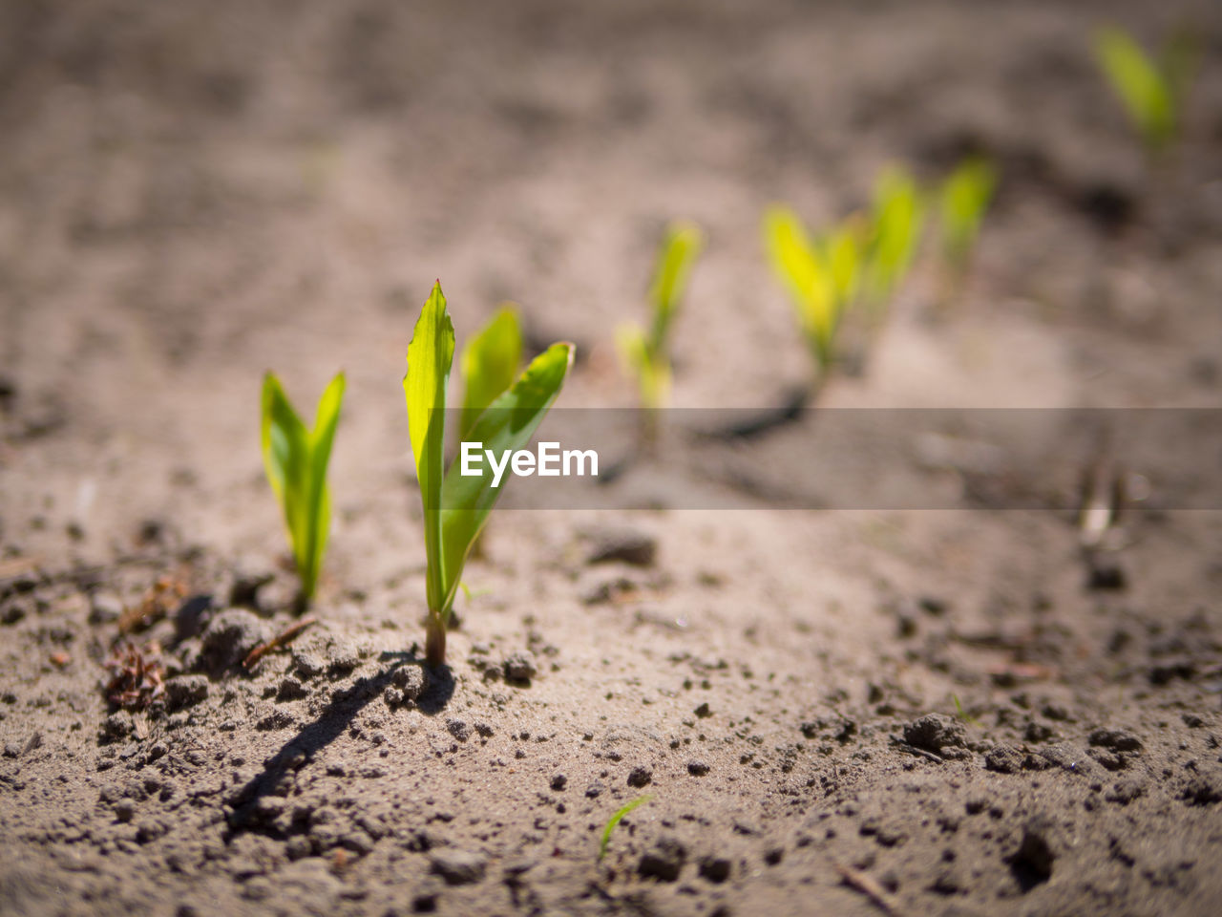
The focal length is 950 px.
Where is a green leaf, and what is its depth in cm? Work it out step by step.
Position in the image: (431, 426)
Edges: (432, 287), (432, 611)
Size in the image = 611 − 287 = 324 px
Actual size ≈ 4.4 cm
Distance = focal length × actual size ÷ size in the image = 950 × 4.4 ÷ 324 = 12.9 cm
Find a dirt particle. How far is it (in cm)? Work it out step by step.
Position in the image: (229, 641)
Edges: (195, 669), (257, 618)
Size in the image = √((257 − 195)² + (669 − 618)²) = 80 px
Actual size ≈ 1.3 cm
Distance = focal length × actual size ÷ size in the image = 950 × 1.3 ÷ 80 = 15.4 cm
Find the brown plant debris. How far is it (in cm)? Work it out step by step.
Position in the image: (275, 642)
Edges: (242, 665), (313, 618)
Size in the image = √((313 − 242)² + (665 − 618)²) = 85 px
Actual size ≈ 1.4 cm
Distance = focal length × actual size ÷ size in the image = 950 × 1.4 ÷ 85 = 15.6 cm
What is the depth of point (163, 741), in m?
0.139
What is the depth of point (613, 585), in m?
0.182
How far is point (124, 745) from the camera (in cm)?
14.0
